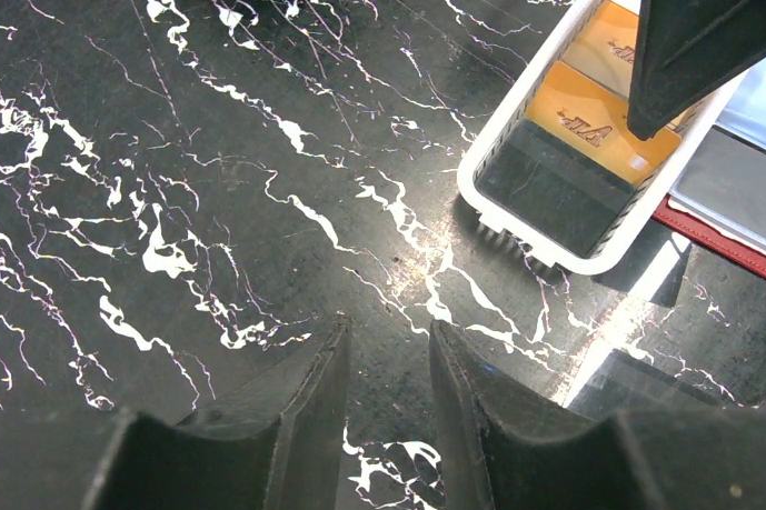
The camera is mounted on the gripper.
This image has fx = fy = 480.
> Relative to the gripper, how far over to the left or right is the orange VIP card located at 575,108?
Right: 11.9cm.
> Relative to the gripper, how far over to the left or right is the white basket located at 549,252?
Right: 9.1cm.
> Relative to the gripper, how far over to the left or right is the dark VIP card located at 755,193?
Right: 22.9cm.
